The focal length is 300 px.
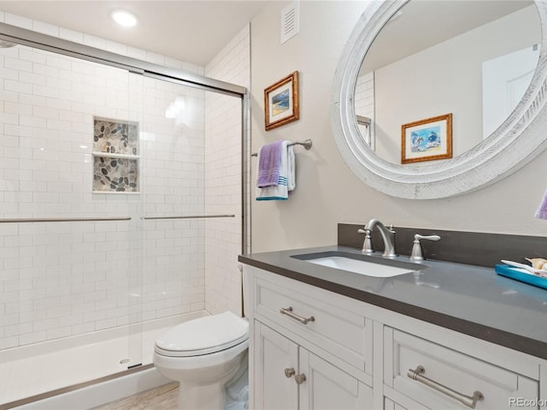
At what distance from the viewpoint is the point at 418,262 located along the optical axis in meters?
1.11

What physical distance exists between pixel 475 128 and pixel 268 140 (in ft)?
4.27

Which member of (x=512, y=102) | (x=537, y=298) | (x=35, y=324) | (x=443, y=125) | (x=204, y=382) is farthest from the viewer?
(x=35, y=324)

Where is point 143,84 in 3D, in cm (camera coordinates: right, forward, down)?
(-93, 213, -86)

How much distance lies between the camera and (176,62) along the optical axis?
113 inches

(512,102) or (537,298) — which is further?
(512,102)

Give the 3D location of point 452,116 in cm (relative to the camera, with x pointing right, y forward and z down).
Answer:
(64, 111, -31)

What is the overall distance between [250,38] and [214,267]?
1.81 m

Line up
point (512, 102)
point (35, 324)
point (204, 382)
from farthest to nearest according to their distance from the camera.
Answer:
point (35, 324) → point (204, 382) → point (512, 102)

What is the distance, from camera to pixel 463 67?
1.08 meters

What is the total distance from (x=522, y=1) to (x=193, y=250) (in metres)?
2.32

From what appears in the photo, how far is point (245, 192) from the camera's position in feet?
7.69

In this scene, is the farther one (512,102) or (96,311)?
(96,311)

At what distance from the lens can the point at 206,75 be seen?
117 inches

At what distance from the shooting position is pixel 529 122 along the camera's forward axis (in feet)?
2.98

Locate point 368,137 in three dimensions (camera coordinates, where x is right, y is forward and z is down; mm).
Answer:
(421, 1372, -303)

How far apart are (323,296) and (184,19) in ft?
7.52

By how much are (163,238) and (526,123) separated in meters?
2.19

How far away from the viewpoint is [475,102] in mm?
1047

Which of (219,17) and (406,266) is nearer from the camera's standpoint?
(406,266)

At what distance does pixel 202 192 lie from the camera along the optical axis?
2.42m

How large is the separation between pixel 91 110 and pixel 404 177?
7.96 ft

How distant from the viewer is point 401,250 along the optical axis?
4.07ft
